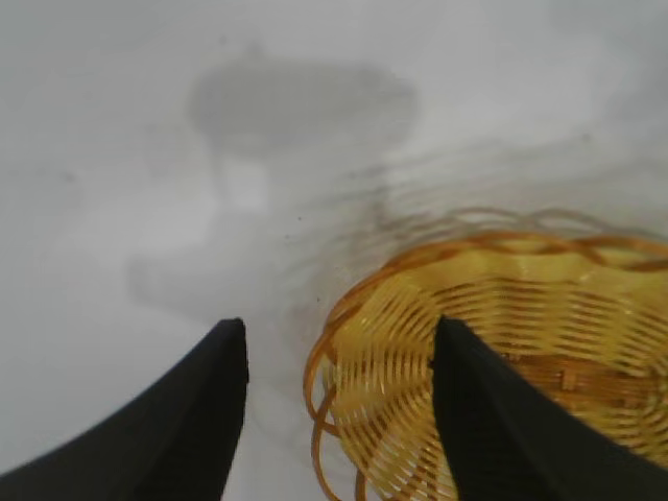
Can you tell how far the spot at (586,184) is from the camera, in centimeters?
Estimated at 20 centimeters.

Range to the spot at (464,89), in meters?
Around 0.20 meters.

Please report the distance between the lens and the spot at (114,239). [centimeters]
23 centimeters, roughly.

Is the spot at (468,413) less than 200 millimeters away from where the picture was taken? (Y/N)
Y.

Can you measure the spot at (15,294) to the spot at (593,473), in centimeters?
Looks like 25 centimeters.

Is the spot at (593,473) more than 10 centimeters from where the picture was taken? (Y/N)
N.

